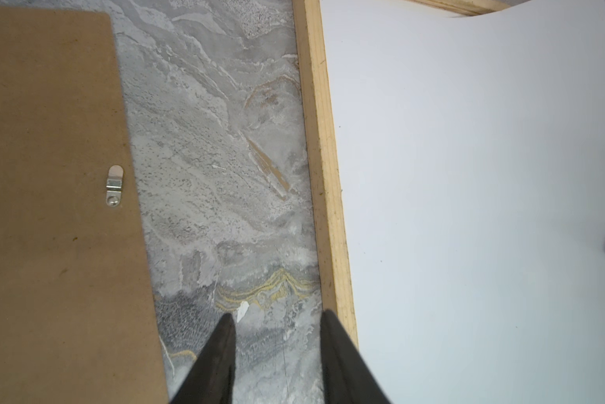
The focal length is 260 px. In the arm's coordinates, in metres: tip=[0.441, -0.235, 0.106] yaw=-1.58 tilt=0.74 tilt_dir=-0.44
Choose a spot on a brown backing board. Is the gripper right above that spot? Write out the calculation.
Brown backing board: at (11, 177)
Spot straight below the gripper: (227, 282)
Error right in the picture ≈ -0.121 m
Error up in the picture ≈ 0.059 m
Picture right, in the arm's axes = (cos(yaw), sin(yaw)) = (cos(-1.58), sin(-1.58)) = (-0.009, -1.000)
Picture up, in the arm's axes = (-sin(yaw), cos(yaw)) = (1.000, -0.009)
Move = error right × picture right + error up × picture up = -0.121 × (-0.009, -1.000) + 0.059 × (1.000, -0.009) = (0.060, 0.120) m
Goal = tip + move = (0.441, -0.235) + (0.060, 0.120) = (0.501, -0.115) m
Distance to move = √(0.060² + 0.120²) = 0.134 m
Lined up (within 0.02 m)? 0.134 ≥ 0.02, so no
